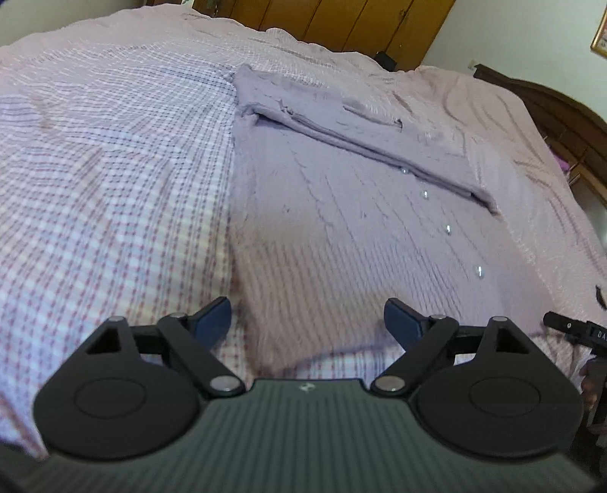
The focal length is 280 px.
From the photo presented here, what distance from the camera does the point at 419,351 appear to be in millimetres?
75

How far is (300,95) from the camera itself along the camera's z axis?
0.442m

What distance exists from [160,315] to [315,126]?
307mm

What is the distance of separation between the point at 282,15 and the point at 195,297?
111.76 inches

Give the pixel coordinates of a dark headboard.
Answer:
(561, 121)

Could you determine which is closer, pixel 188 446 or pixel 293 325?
pixel 188 446

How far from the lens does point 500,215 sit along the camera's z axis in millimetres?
468

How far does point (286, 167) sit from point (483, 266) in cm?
23.3

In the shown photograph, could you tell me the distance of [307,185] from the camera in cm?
23.5

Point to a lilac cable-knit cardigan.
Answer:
(341, 212)

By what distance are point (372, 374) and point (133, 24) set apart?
980mm

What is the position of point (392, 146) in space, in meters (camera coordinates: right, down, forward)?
(0.141, -0.149, 0.440)

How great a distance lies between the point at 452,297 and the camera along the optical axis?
204 mm

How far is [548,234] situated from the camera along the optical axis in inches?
22.76

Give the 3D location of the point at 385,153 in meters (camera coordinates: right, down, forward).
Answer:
(0.113, -0.121, 0.391)

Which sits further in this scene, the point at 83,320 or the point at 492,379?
the point at 83,320

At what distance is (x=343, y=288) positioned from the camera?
0.167 m

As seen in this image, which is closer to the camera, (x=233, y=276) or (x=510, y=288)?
(x=233, y=276)

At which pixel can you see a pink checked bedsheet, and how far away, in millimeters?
(106, 170), 158 millimeters

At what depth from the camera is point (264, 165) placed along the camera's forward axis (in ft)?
0.761
